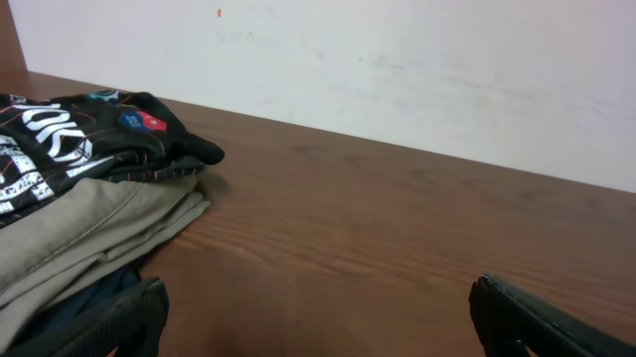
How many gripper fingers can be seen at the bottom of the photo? Two gripper fingers can be seen.
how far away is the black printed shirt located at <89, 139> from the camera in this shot 25.6 centimeters
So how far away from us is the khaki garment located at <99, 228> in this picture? 23.2 centimeters
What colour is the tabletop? Brown
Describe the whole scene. A few folded garments are piled at the left of a brown wooden surface, with a black printed one on top of a khaki one. The rest of the surface is mostly bare, and a pale wall stands behind it. Dark gripper fingers show at the bottom corners.
